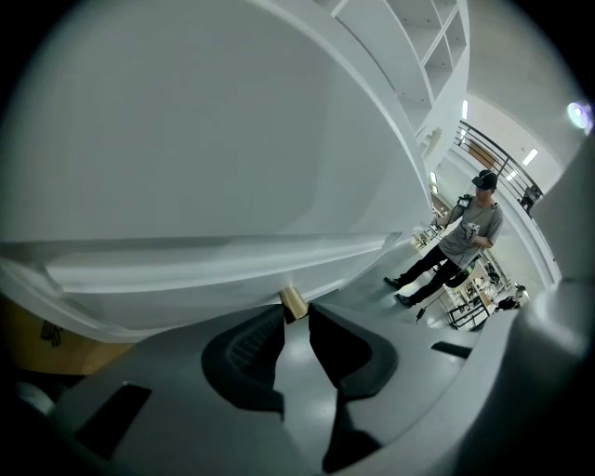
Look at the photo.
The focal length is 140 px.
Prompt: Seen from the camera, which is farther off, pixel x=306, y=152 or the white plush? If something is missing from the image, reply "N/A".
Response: N/A

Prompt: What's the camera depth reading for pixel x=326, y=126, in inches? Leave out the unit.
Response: 1.7

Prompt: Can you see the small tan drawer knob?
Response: yes

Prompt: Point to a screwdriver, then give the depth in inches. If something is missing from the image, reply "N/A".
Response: N/A

